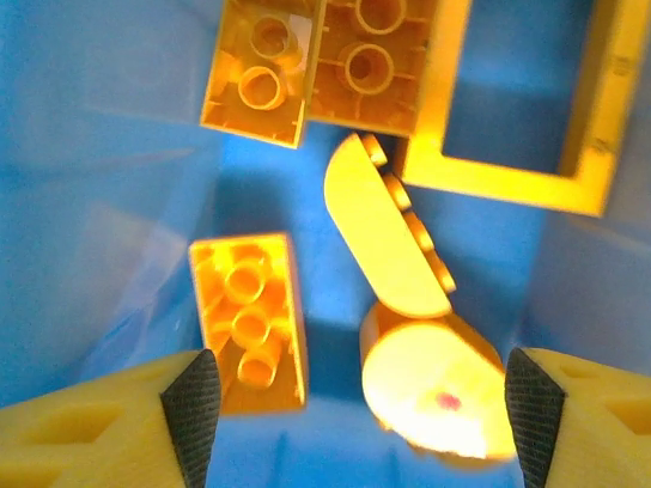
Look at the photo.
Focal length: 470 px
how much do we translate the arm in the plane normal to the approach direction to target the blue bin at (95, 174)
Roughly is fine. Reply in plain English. 5 centimeters to the left and 4 centimeters up in the end effector's frame.
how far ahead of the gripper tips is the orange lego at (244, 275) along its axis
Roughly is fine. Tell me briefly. Approx. 6 centimeters.
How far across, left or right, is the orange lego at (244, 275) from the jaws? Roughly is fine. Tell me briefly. 4 centimeters to the left.
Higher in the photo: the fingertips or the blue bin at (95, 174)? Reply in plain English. The blue bin at (95, 174) is higher in the photo.
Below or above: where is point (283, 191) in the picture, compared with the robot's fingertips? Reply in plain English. Point (283, 191) appears above the robot's fingertips in the picture.
